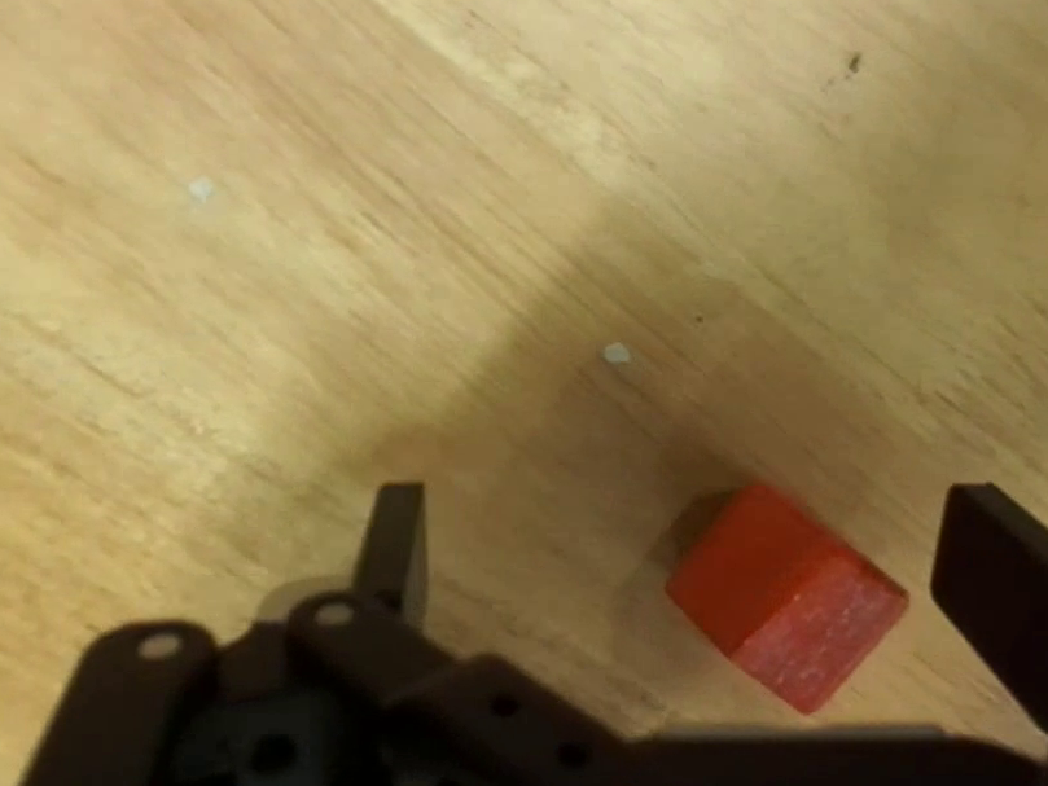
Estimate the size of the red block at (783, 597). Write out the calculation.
Real span ≈ 3.4 cm
Endpoints: (705, 533), (860, 661)
Span in the image = √((860 - 705)² + (661 - 533)²) = 201 px
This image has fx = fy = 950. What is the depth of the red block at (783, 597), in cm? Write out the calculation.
Depth = focal length × real span / span in the image = 950 × 3.4 / 201 = 16.1 cm
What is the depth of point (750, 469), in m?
0.195
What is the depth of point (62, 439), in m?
0.183
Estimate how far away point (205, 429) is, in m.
0.185
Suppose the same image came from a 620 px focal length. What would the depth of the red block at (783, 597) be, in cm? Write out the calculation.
Depth = focal length × real span / span in the image = 620 × 3.4 / 201 = 10.5 cm
